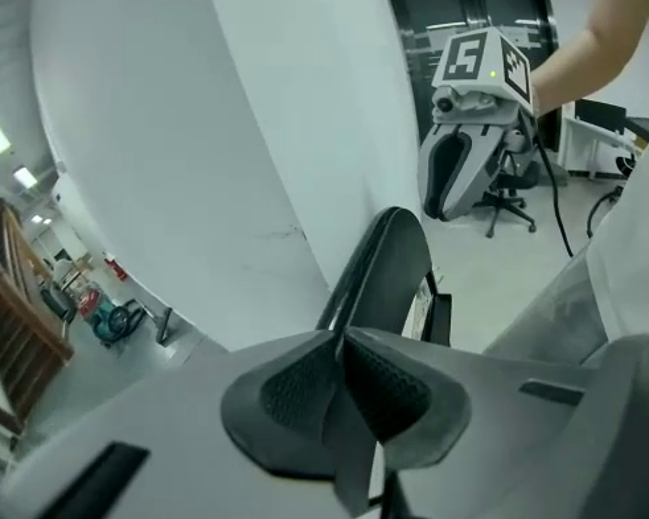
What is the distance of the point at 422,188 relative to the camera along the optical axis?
0.204m

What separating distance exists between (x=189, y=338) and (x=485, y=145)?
1.542m

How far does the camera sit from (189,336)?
3.762 ft

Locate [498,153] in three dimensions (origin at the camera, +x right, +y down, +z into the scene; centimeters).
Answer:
(17.2, -9.9, 13.9)

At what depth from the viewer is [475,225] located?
4.745 ft

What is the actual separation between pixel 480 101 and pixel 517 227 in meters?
1.799

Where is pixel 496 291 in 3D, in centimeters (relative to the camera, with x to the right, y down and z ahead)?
(104.0, 22.8, 99.7)

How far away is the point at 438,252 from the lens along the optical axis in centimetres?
140.3

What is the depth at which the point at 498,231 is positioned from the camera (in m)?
1.292

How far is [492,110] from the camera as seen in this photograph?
0.430 ft

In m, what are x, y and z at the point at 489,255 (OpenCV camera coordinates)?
(1.182, 0.006, 1.190)

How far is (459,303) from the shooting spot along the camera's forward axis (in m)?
1.060

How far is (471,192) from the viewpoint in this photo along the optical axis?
0.156m

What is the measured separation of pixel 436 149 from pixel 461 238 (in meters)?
1.560

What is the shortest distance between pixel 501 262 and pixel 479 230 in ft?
1.273

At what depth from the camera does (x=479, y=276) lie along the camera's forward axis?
112.1 centimetres
